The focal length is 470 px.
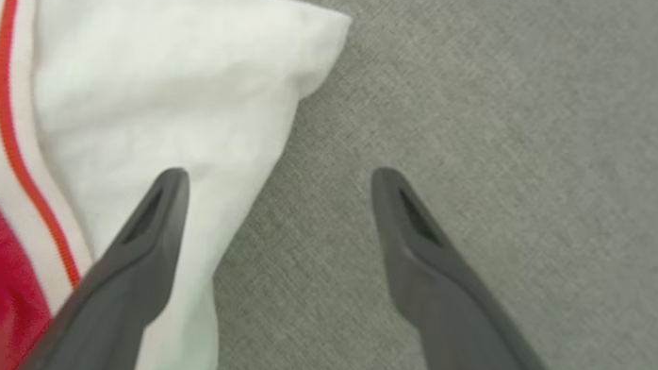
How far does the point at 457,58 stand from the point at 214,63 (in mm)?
106

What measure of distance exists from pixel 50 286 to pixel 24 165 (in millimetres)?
35

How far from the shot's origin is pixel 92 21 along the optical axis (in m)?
0.107

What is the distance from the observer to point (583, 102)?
205 mm

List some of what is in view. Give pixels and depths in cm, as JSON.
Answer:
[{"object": "white sleeve", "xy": [143, 84], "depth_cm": 11.2}]

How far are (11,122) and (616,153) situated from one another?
22.7 cm

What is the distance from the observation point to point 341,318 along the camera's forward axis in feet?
0.572

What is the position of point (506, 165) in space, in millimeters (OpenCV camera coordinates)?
(70, -8, 192)

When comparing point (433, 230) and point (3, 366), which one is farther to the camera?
point (3, 366)

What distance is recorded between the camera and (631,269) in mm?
214

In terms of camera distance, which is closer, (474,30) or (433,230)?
(433,230)

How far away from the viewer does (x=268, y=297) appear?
166 millimetres

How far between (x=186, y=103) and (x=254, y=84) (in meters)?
0.019

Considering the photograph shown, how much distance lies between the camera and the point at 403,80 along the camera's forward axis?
0.178 metres

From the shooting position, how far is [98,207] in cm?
11.9

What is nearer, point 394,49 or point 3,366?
point 3,366

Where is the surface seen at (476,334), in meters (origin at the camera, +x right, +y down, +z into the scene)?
(0.022, 0.022, 0.073)

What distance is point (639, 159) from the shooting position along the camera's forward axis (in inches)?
8.47
